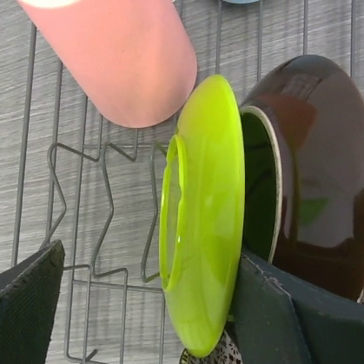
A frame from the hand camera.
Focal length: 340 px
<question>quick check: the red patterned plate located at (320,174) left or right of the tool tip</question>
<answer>right</answer>
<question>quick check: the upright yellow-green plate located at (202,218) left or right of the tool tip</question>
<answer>right</answer>
